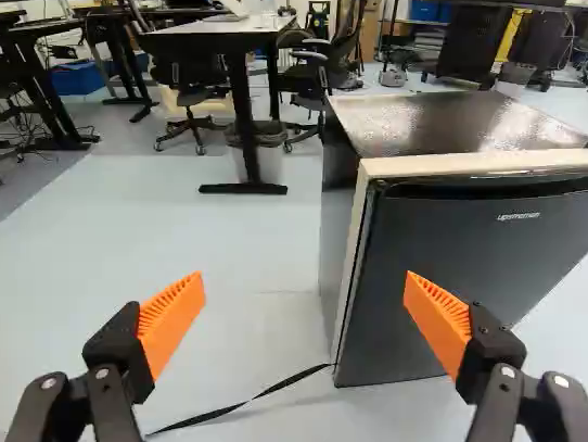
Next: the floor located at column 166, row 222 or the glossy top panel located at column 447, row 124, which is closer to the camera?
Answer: Closer: the glossy top panel
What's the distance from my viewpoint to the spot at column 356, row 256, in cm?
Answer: Looks like 47.4 centimetres.
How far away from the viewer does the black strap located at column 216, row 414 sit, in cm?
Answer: Somewhere near 79.6 centimetres.
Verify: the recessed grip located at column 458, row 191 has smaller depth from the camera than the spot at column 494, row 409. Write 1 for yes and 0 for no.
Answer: 0
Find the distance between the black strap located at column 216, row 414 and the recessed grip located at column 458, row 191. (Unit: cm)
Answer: I'd say 89.9 centimetres.
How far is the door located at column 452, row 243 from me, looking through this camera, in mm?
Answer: I'd say 407 millimetres.
